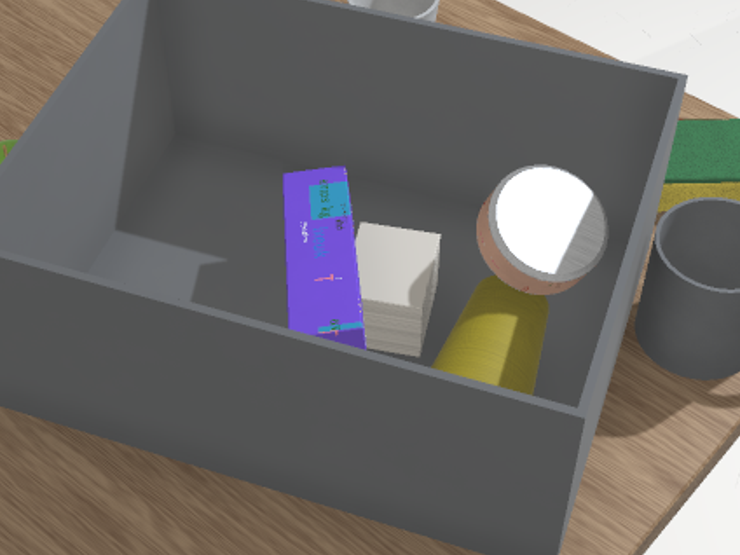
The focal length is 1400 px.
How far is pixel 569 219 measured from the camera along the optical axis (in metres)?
0.950

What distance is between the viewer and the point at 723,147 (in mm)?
1099

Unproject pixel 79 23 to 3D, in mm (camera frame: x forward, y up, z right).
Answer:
(1260, 230, -263)

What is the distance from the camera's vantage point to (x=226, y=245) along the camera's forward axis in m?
1.076

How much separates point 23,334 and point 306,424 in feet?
0.641

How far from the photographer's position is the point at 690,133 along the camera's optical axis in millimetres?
1109

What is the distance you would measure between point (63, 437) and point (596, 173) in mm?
428

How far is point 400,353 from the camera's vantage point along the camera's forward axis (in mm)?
1005

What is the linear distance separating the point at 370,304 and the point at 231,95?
0.237 m

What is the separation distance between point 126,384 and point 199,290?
0.160 meters

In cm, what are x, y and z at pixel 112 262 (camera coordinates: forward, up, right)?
(106.4, 1.1, -19.7)

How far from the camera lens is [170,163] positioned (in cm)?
113.6

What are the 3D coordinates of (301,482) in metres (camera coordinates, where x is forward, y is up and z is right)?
(0.915, -0.134, -0.045)

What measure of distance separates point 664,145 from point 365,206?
27.6 cm

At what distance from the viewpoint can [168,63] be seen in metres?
1.101

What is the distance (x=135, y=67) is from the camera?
1.047 metres

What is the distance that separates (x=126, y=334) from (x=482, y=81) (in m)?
0.327

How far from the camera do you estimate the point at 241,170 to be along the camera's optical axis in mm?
1131
